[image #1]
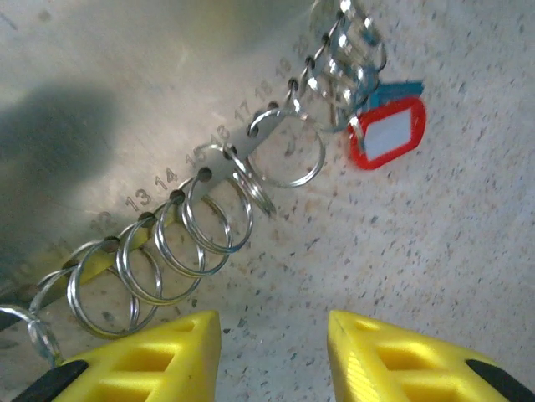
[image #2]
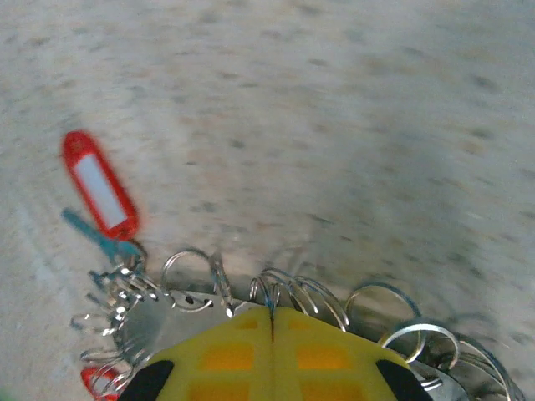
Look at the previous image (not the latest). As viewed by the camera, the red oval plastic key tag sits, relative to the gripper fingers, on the right.
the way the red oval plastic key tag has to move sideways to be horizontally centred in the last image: right.
